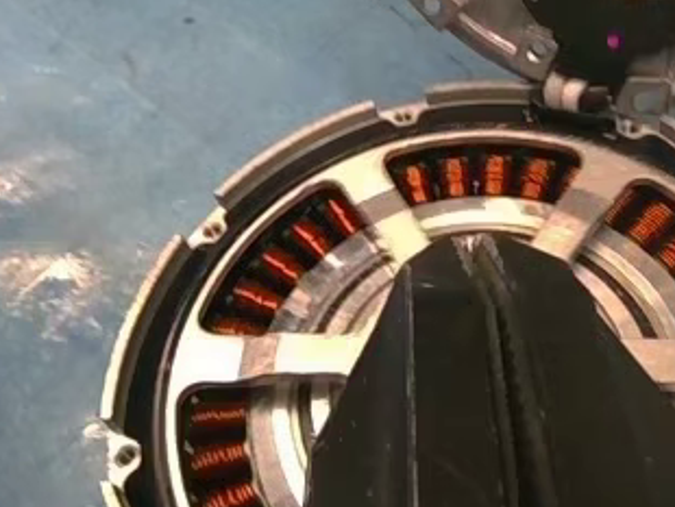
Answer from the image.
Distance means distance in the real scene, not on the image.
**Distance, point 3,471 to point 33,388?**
approx. 14 mm

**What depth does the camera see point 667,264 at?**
approx. 117 mm

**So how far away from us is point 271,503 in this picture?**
approx. 111 mm

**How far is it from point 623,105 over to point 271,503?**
approx. 75 mm

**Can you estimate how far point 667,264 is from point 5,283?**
approx. 116 mm

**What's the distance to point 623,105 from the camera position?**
approx. 125 mm

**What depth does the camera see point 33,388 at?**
approx. 150 mm

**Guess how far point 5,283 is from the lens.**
approx. 162 mm

